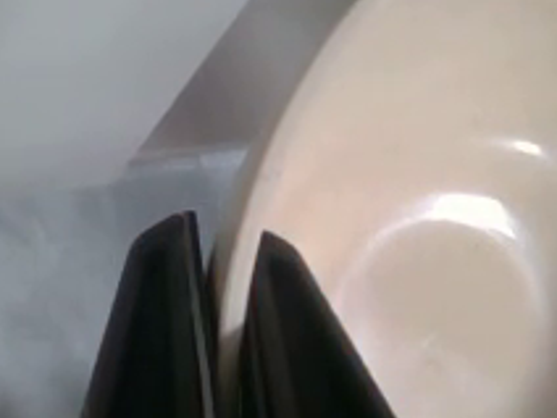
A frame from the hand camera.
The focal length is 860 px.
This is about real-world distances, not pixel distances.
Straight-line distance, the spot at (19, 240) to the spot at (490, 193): 67 centimeters.
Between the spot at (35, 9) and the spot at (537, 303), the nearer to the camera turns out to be the spot at (537, 303).
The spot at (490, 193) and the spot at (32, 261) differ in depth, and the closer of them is the spot at (490, 193).
